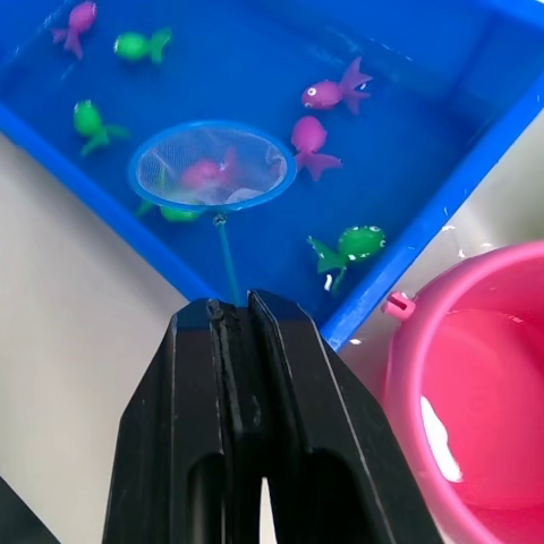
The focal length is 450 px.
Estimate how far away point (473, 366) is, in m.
0.21
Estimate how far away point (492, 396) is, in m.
0.21
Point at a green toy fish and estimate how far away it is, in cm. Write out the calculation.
Pixel: (360, 243)
Edge pixels: (317, 265), (384, 243)
Size in pixels = sqrt((384 - 317)^2 + (265 - 243)^2) = 71 px
True size: about 3.5 cm
Distance from the camera = focal length * true size / size in pixels = 450 * 3.5 / 71 = 22.2 cm
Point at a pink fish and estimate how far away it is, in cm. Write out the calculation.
Pixel: (325, 93)
Edge pixels: (320, 108), (371, 77)
Size in pixels = sqrt((371 - 320)^2 + (108 - 77)^2) = 60 px
True size: about 3.4 cm
Distance from the camera = focal length * true size / size in pixels = 450 * 3.4 / 60 = 25.5 cm
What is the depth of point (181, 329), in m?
0.07
